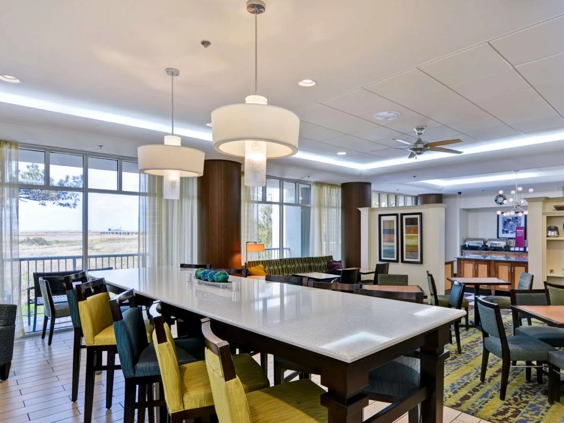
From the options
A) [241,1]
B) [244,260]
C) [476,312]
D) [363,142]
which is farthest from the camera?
[244,260]

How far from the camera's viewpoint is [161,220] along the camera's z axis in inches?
256

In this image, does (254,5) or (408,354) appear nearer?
(408,354)

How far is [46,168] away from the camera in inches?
227

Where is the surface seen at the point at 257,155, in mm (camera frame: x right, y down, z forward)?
(-174, -409, 2628)

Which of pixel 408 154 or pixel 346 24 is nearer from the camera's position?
pixel 346 24

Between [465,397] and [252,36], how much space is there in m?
3.57

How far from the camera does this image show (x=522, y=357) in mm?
2962

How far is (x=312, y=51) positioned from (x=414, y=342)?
8.25 feet

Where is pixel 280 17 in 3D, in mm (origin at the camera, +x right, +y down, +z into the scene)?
(-8, -1401, 2614)

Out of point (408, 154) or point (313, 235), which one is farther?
point (313, 235)

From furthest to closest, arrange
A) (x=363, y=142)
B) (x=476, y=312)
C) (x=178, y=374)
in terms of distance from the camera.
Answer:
(x=363, y=142)
(x=476, y=312)
(x=178, y=374)

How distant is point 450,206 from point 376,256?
21.9ft

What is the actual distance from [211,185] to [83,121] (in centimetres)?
255

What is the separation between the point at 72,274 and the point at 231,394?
4.88 m

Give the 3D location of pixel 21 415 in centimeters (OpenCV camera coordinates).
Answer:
(-207, 163, 295)

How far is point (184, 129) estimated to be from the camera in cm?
552

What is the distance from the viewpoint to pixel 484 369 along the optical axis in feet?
10.9

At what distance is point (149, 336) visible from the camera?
9.37 ft

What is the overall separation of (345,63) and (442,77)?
1037 mm

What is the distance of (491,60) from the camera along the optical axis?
3128mm

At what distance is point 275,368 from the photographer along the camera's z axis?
2.19 m

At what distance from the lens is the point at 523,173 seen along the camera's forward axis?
878cm
